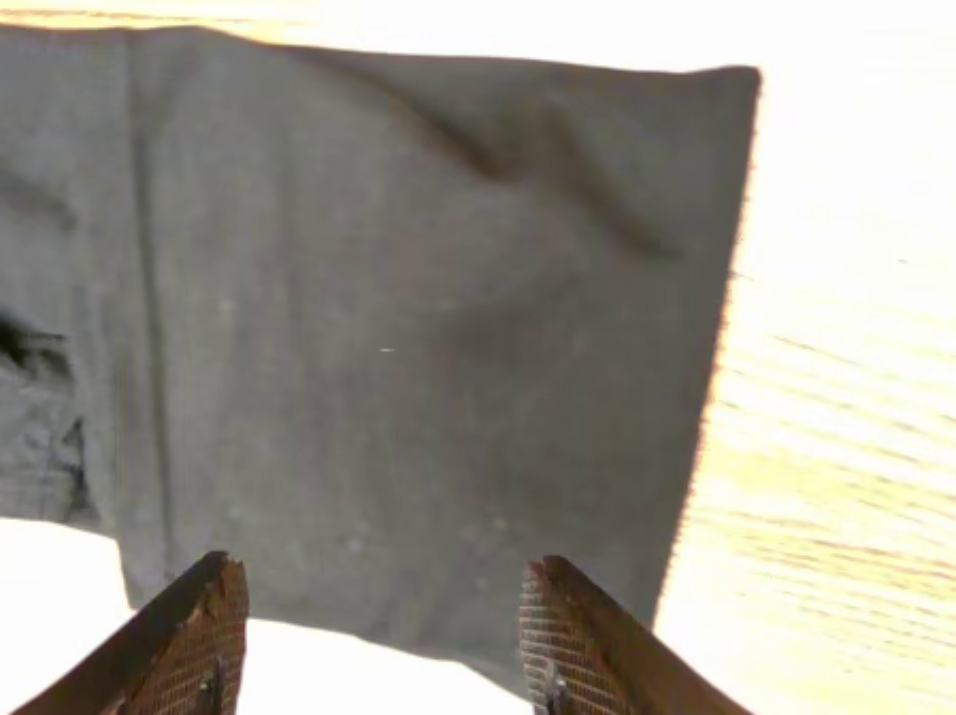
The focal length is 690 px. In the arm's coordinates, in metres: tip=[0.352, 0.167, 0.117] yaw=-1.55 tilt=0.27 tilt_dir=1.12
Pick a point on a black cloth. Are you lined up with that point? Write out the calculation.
Black cloth: pixel (196, 290)
Going straight down, the gripper lands at: (480, 340)
Offset right in the image ≈ -0.092 m
Offset up in the image ≈ 0.010 m
Image right, in the arm's axes = (cos(yaw), sin(yaw)) = (cos(-1.55), sin(-1.55)) = (0.021, -1.000)
Image up, in the arm's axes = (-sin(yaw), cos(yaw)) = (1.000, 0.021)
Move = offset right × image right + offset up × image up = -0.092 × (0.021, -1.000) + 0.010 × (1.000, 0.021) = (0.008, 0.092) m
Goal = tip + move = (0.352, 0.167) + (0.008, 0.092) = (0.360, 0.259) m
Distance to move = √(0.008² + 0.092²) = 0.092 m
Lined up (within 0.02 m)? 0.092 ≥ 0.02, so no
